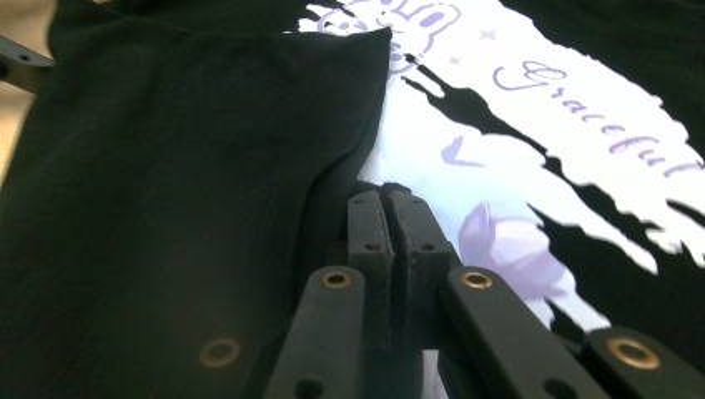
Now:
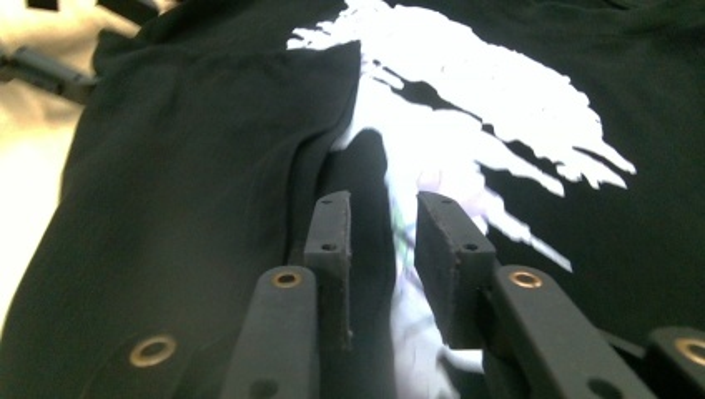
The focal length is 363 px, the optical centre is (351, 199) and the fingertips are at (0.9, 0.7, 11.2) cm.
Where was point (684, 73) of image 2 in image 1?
out of view
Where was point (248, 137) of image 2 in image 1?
[243, 153]
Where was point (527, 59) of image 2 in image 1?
[606, 68]
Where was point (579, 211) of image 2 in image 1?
[680, 301]
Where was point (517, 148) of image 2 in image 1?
[593, 196]
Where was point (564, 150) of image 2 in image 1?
[655, 205]
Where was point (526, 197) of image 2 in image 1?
[605, 273]
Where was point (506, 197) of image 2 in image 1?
[578, 272]
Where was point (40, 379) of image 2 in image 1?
out of view
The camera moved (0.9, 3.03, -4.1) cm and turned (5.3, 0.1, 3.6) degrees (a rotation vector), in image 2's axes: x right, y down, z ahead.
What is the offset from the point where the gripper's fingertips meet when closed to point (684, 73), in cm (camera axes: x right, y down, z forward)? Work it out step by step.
Match in image 1: out of view, so can't triangulate
Depth by eye ≈ 19.0 cm
Right of the camera ≈ 17.6 cm
Down from the camera ≈ -6.6 cm
From the fingertips = (right, down, depth) − fingertips = (17.6, -6.6, 19.0) − (0.9, 0.7, 11.2) = (16.7, -7.3, 7.8) cm
Is that point where the fingertips would close? no
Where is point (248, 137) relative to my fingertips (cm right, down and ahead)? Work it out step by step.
Match in image 1: (243, 153)
Lens distortion: small
With the camera's turn undone = (243, 153) rotated by (-5.3, -0.1, -3.6) degrees = (241, 194)
Parallax in y = 194 − 137 = 57 px
Pixels from centre = 194 − 199 = -5 px
Depth = (focal length × move down − pixels from centre × move ahead) / parallax = (363 × 3.03 − (-5) × (-4.1)) / 57 = (1099.89 − 20.5) / 57 = 1079.39 / 57 = 18.9 cm
Right of the camera = (x − centre x) × depth / focal length = (248 − 351) × 18.9 / 363 = -5.4 cm
Down from the camera = (y − centre y) × depth / focal length = (137 − 199) × 18.9 / 363 = -3.2 cm
From the fingertips = (right, down, depth) − fingertips = (-5.4, -3.2, 18.9) − (0.9, 0.7, 11.2) = (-6.3, -3.9, 7.7) cm
Is that point where the fingertips would close? no
